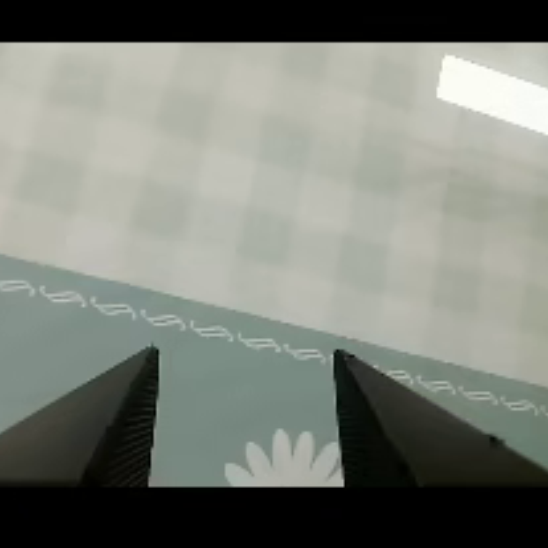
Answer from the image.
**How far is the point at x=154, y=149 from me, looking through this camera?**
It's roughly 0.46 m from the lens.

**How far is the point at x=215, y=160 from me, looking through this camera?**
It's roughly 0.47 m from the lens.

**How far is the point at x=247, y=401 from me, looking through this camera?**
It's roughly 0.44 m from the lens.

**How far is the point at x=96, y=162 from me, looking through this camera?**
It's roughly 0.45 m from the lens.

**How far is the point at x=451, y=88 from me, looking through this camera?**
It's roughly 0.53 m from the lens.

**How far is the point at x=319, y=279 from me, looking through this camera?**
It's roughly 0.47 m from the lens.

